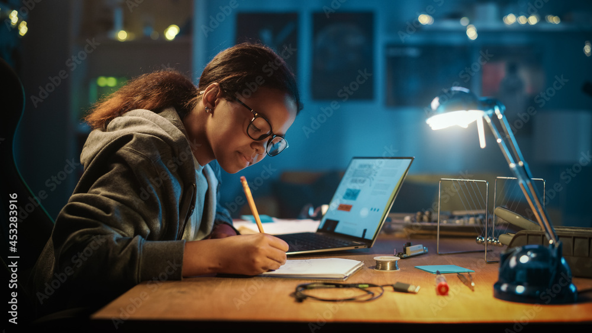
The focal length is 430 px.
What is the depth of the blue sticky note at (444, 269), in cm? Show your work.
Edge pixels: (415, 266), (474, 271)
Actual size: about 12.9 cm
Size in pixels = sqrt((474 - 415)^2 + (271 - 266)^2) = 59 px
Distance = focal length * actual size / size in pixels = 430 * 12.9 / 59 = 94.0 cm
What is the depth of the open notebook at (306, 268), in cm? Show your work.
Edge pixels: (264, 272), (354, 272)
Actual size: about 18.8 cm
Size in pixels = 354 - 264 = 90 px
Distance = focal length * actual size / size in pixels = 430 * 18.8 / 90 = 89.8 cm
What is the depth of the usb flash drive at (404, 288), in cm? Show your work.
Edge pixels: (392, 285), (419, 290)
Actual size: about 4.8 cm
Size in pixels = sqrt((419 - 392)^2 + (290 - 285)^2) = 27 px
Distance = focal length * actual size / size in pixels = 430 * 4.8 / 27 = 76.4 cm
